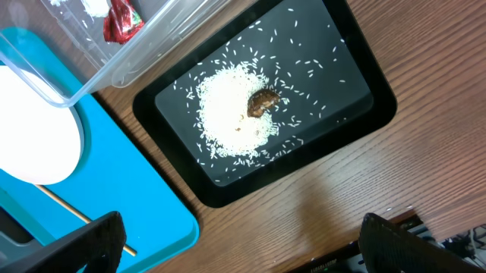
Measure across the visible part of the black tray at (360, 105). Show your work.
Real size ≈ 19.8 cm
Opposite edges: (224, 27), (296, 168)
Apparent size = √((296 - 224)² + (168 - 27)²) = 158 px
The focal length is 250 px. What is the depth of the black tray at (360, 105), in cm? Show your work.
Depth = focal length · real size / apparent size = 250 · 19.8 / 158 = 31.3 cm
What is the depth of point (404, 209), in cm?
34.4
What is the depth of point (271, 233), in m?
0.392
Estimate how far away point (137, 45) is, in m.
0.234
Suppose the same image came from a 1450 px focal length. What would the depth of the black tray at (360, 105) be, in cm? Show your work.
Depth = focal length · real size / apparent size = 1450 · 19.8 / 158 = 181.7 cm
